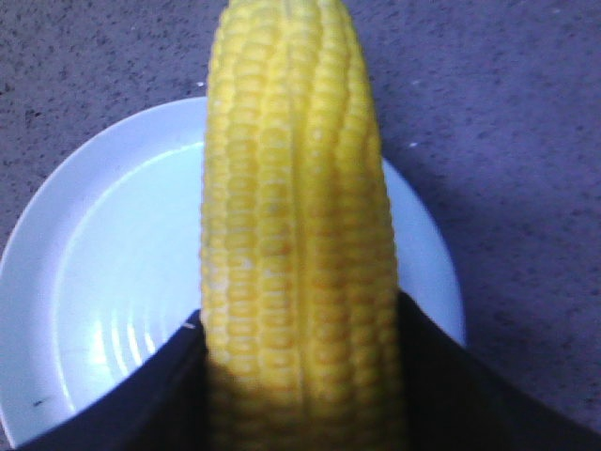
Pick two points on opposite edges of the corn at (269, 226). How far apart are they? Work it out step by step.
True size ≈ 4.3 cm
Edges: (201, 230), (392, 221)
Apparent size = √((392 - 201)² + (230 - 221)²) = 191 px
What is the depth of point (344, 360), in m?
0.09
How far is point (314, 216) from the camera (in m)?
0.09
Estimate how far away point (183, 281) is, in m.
0.20
